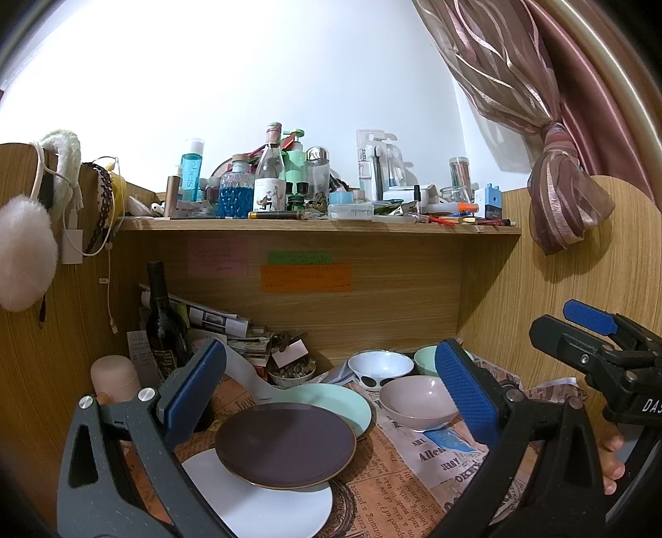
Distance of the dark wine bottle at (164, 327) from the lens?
31.7 cm.

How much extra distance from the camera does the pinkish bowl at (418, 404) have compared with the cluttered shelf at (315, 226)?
6.6 cm.

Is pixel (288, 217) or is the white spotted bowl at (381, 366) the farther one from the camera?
The white spotted bowl at (381, 366).

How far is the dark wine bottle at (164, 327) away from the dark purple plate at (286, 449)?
25.2 cm.

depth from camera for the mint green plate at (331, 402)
44.9 cm.

